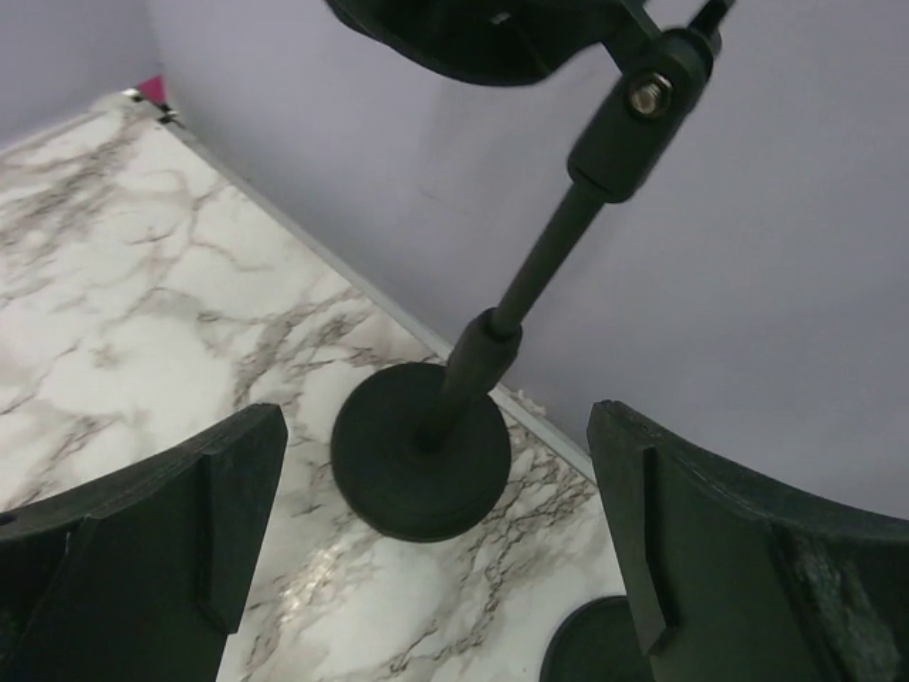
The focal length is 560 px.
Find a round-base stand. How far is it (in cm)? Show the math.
Position in the image: (418, 496)
Endpoints: (344, 406), (495, 504)
Apparent size = sqrt((495 - 344)**2 + (504 - 406)**2) = 180 px
Real size ~ 10.7 cm
Depth = focal length * real size / apparent size = 560 * 10.7 / 180 = 33.3 cm
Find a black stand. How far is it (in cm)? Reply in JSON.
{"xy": [421, 448], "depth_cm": 32.7}
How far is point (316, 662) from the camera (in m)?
0.277
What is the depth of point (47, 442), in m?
0.292
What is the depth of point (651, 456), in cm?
10.5
